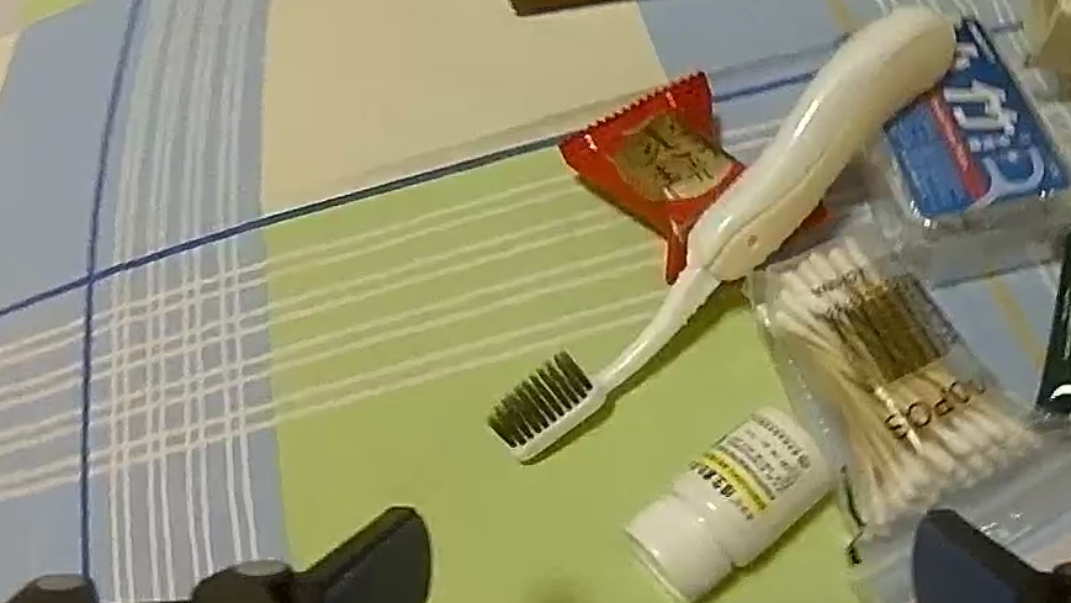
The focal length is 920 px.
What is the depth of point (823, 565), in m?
0.225
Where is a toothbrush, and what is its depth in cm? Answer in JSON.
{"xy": [902, 54], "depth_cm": 25.0}
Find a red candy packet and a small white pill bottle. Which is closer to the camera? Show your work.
Red candy packet: at (656, 159), depth ~ 26.4 cm
Small white pill bottle: at (731, 504), depth ~ 20.7 cm
Compare the depths: 20.7 < 26.4
Closer: small white pill bottle
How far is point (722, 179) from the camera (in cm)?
25.8
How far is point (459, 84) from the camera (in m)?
0.316
